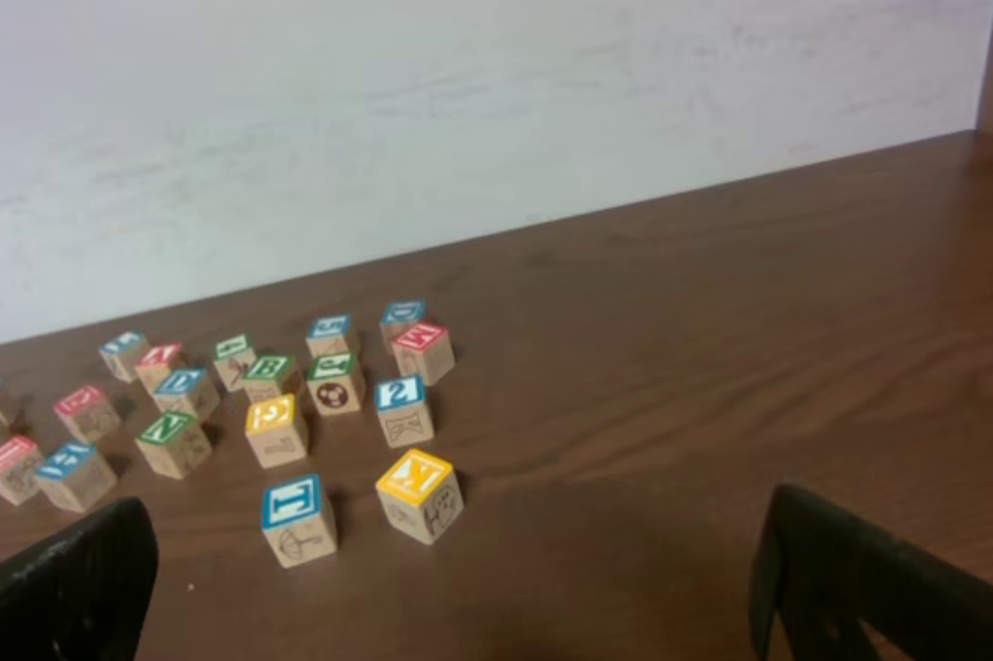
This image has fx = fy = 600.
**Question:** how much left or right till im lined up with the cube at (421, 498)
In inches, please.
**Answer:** left: 0.5 inches

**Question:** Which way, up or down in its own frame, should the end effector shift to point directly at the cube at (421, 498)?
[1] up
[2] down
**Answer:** [2]

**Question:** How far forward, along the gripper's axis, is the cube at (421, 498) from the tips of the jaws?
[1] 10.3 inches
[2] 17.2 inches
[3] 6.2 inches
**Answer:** [3]

